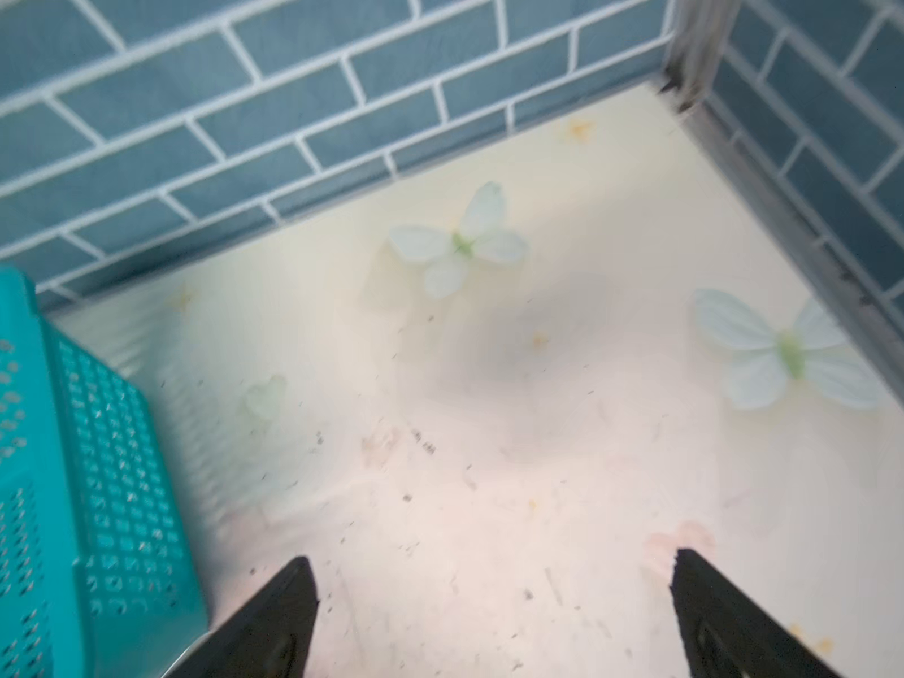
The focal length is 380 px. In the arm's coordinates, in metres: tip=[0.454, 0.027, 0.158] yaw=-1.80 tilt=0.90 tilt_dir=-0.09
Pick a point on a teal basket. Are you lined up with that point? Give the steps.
Teal basket: at (70, 591)
Going straight down, the gripper lands at: (528, 550)
Gap right in the picture ≈ -0.179 m
Gap up in the picture ≈ -0.014 m
Picture right, in the arm's axes = (cos(yaw), sin(yaw)) = (cos(-1.80), sin(-1.80)) = (-0.227, -0.974)
Picture up, in the arm's axes = (-sin(yaw), cos(yaw)) = (0.974, -0.227)
Move = gap right × picture right + gap up × picture up = -0.179 × (-0.227, -0.974) + (-0.014) × (0.974, -0.227) = (0.027, 0.178) m
Goal = tip + move = (0.454, 0.027) + (0.027, 0.178) = (0.481, 0.205) m
Length of the move = √(0.027² + 0.178²) = 0.180 m
Lined up (within 0.02 m)? 0.180 ≥ 0.02, so no
